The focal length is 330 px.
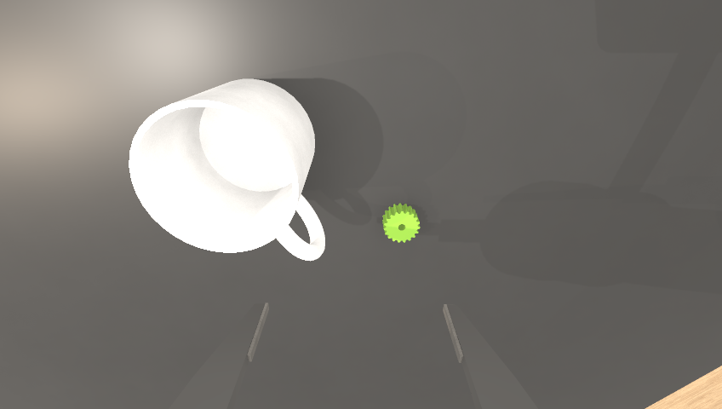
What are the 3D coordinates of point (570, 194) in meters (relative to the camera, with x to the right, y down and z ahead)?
(0.157, -0.007, 0.251)

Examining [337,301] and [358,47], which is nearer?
[358,47]

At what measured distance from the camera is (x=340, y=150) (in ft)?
0.762

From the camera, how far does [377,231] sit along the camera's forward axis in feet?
0.861

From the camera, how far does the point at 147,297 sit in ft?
0.948

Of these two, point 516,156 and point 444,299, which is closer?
point 516,156

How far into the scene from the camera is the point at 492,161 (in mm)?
238

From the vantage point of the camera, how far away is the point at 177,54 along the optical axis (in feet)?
0.668

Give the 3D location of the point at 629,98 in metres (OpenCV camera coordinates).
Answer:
(0.176, -0.070, 0.220)

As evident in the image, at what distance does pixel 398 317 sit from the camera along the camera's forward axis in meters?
0.304

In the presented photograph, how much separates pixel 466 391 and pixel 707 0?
1.199 ft

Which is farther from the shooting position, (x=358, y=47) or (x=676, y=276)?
(x=676, y=276)

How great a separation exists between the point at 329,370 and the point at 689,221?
0.334m

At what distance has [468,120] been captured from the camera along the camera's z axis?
0.737 feet

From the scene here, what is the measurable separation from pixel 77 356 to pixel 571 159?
46.4cm

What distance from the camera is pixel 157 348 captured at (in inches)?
12.47

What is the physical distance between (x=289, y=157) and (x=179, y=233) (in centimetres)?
7.3
